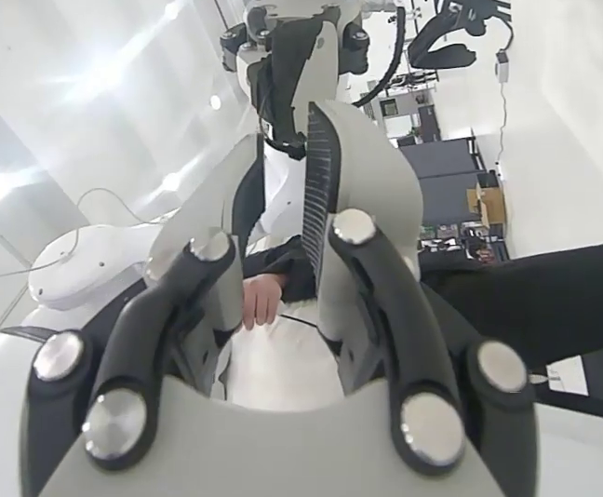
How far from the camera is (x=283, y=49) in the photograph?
17.5 centimetres

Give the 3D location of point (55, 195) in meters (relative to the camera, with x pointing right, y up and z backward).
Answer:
(-2.831, 0.615, -4.603)

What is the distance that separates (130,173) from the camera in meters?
5.28

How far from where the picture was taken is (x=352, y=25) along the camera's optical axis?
0.696 feet

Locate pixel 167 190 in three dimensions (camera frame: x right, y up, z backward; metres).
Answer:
(-1.926, 0.870, -5.862)

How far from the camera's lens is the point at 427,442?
67 mm

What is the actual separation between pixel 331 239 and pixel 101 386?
0.153 ft

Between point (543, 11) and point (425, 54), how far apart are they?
2134 mm

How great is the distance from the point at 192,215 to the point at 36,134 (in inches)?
200.46

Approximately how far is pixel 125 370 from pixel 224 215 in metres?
0.04

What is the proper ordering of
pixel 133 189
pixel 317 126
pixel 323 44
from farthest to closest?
pixel 133 189, pixel 323 44, pixel 317 126

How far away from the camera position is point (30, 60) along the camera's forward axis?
3.91 metres

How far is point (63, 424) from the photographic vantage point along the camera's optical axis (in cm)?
7.0

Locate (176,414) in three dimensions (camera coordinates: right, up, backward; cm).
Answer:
(-1.9, -2.3, -6.9)

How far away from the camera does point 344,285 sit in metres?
0.09

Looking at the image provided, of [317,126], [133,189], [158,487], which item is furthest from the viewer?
[133,189]

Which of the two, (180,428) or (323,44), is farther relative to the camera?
(323,44)

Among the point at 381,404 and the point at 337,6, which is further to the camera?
the point at 337,6

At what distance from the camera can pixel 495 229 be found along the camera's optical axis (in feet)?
15.80

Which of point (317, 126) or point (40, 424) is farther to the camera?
point (317, 126)

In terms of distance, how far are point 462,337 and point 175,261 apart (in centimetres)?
5.7

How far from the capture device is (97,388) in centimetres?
6.9

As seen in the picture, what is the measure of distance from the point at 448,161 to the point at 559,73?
14.203 ft
